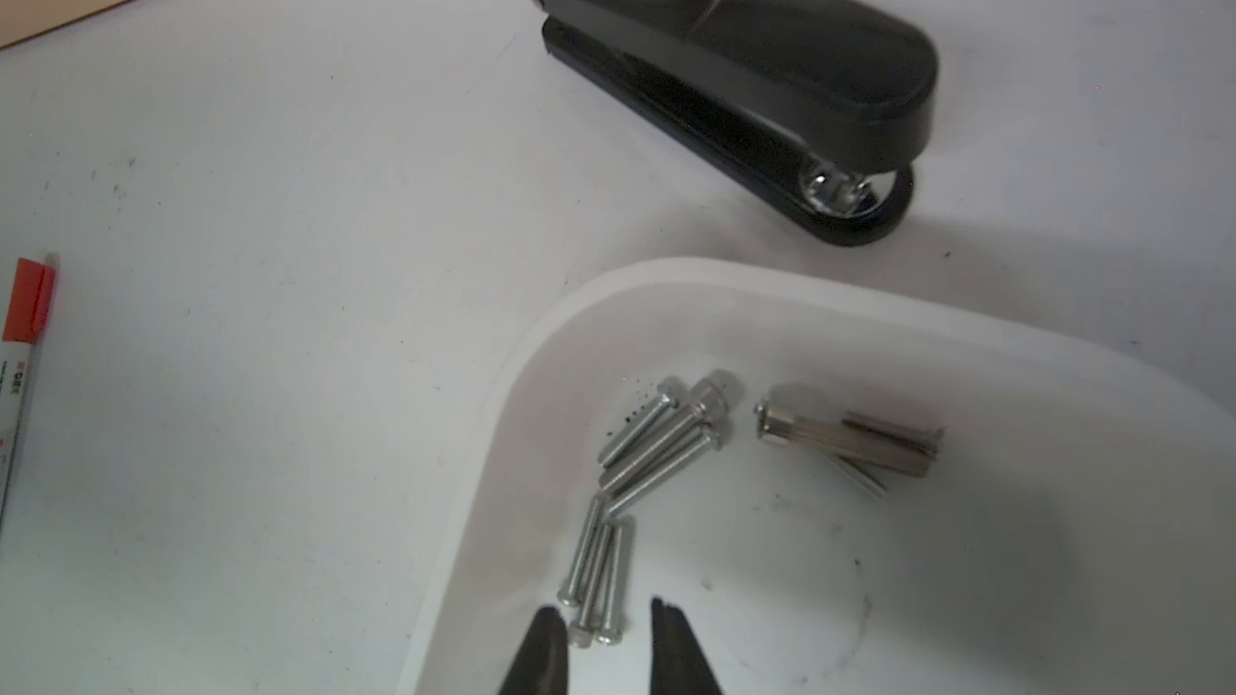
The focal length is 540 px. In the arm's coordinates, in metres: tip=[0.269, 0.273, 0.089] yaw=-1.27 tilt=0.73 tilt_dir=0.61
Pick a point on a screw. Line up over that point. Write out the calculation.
Screw: pixel (707, 404)
Going straight down, the gripper lands at: (664, 560)
Error right in the picture ≈ 0.016 m
Error up in the picture ≈ 0.046 m
Picture right, in the arm's axes = (cos(yaw), sin(yaw)) = (cos(-1.27), sin(-1.27)) = (0.296, -0.955)
Picture up, in the arm's axes = (-sin(yaw), cos(yaw)) = (0.955, 0.296)
Move = error right * picture right + error up * picture up = 0.016 * (0.296, -0.955) + 0.046 * (0.955, 0.296) = (0.049, -0.002) m
New position = tip + move = (0.269, 0.273) + (0.049, -0.002) = (0.318, 0.271) m
Length of the move = sqrt(0.049^2 + (-0.002)^2) = 0.049 m
Already lined up (within 0.02 m)? 0.049 >= 0.02, so no
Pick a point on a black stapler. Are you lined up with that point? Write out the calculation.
Black stapler: pixel (787, 81)
Going straight down, the gripper lands at: (664, 560)
Error right in the picture ≈ 0.042 m
Error up in the picture ≈ 0.116 m
Picture right, in the arm's axes = (cos(yaw), sin(yaw)) = (cos(-1.27), sin(-1.27)) = (0.296, -0.955)
Picture up, in the arm's axes = (-sin(yaw), cos(yaw)) = (0.955, 0.296)
Move = error right * picture right + error up * picture up = 0.042 * (0.296, -0.955) + 0.116 * (0.955, 0.296) = (0.123, -0.006) m
New position = tip + move = (0.269, 0.273) + (0.123, -0.006) = (0.392, 0.267) m
Length of the move = sqrt(0.123^2 + (-0.006)^2) = 0.123 m
Lined up (within 0.02 m)? 0.123 >= 0.02, so no
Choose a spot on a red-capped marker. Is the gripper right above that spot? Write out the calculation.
Red-capped marker: pixel (36, 278)
Going straight down, the gripper lands at: (664, 560)
Error right in the picture ≈ -0.322 m
Error up in the picture ≈ 0.113 m
Picture right, in the arm's axes = (cos(yaw), sin(yaw)) = (cos(-1.27), sin(-1.27)) = (0.296, -0.955)
Picture up, in the arm's axes = (-sin(yaw), cos(yaw)) = (0.955, 0.296)
Move = error right * picture right + error up * picture up = -0.322 * (0.296, -0.955) + 0.113 * (0.955, 0.296) = (0.013, 0.341) m
New position = tip + move = (0.269, 0.273) + (0.013, 0.341) = (0.282, 0.614) m
Length of the move = sqrt(0.013^2 + 0.341^2) = 0.341 m
Lined up (within 0.02 m)? 0.341 >= 0.02, so no
